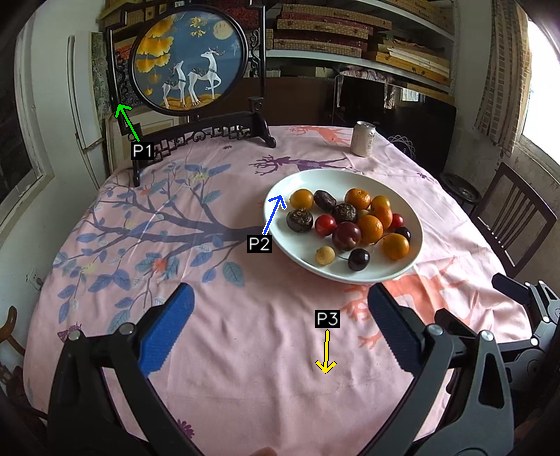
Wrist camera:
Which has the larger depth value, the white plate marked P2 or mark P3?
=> That would be the white plate marked P2.
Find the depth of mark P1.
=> The camera is 346 millimetres from mark P1.
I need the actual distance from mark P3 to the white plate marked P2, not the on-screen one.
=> I get 268 millimetres.
